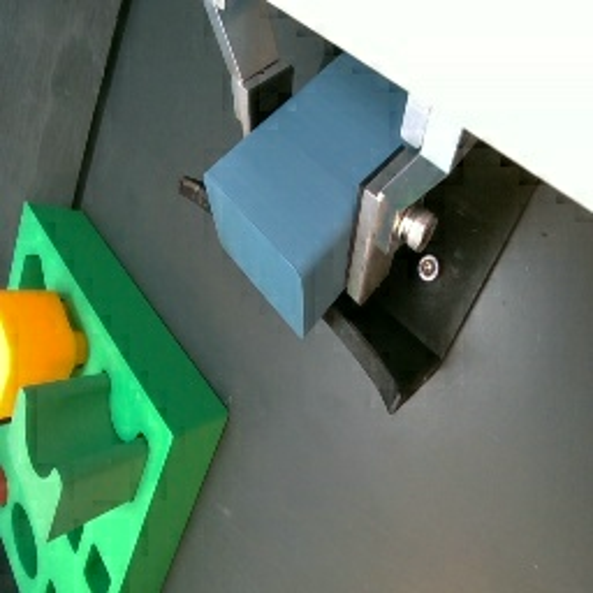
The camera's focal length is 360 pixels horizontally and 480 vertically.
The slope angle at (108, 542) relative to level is 1 deg.
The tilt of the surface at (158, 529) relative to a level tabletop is 90 deg.
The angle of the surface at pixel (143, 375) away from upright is 2 deg.
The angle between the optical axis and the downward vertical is 31 deg.
